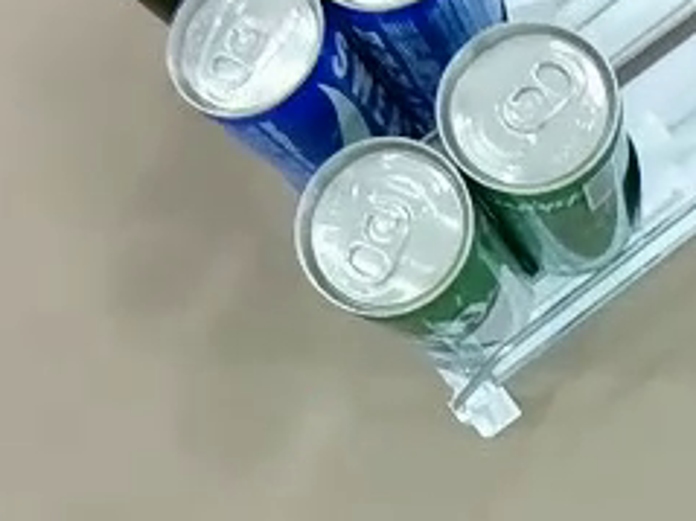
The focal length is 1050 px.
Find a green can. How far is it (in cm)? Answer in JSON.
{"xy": [534, 126], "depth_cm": 28.7}
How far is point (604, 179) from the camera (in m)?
0.306
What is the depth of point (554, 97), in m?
0.287
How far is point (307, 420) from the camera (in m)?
0.440
